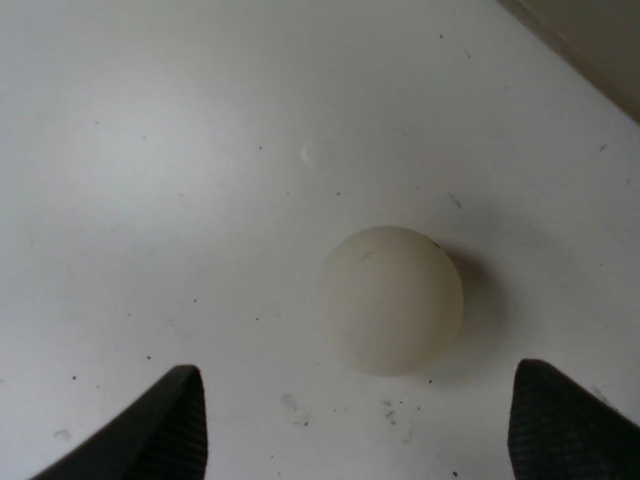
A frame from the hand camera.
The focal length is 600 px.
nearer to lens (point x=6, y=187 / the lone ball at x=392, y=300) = The lone ball at x=392, y=300.
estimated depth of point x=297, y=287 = 7.5 inches.
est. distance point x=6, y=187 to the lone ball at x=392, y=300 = 6.0 inches.
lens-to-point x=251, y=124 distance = 7.9 inches.
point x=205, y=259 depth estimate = 7.9 inches.
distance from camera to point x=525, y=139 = 7.0 inches.
